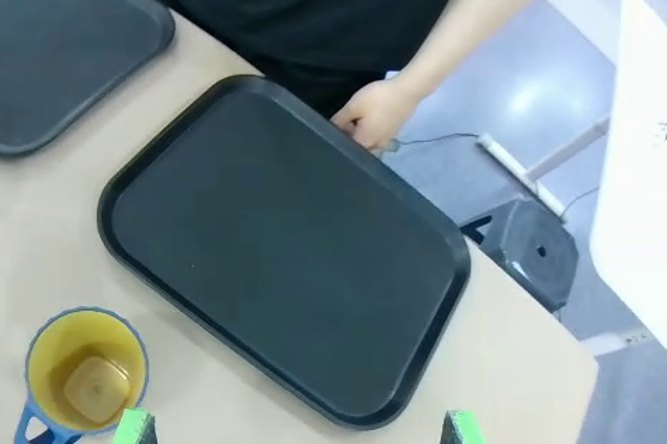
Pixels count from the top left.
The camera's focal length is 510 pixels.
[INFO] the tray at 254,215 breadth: 345 mm.
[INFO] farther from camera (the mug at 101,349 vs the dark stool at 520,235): The dark stool.
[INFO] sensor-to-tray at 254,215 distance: 480 mm.
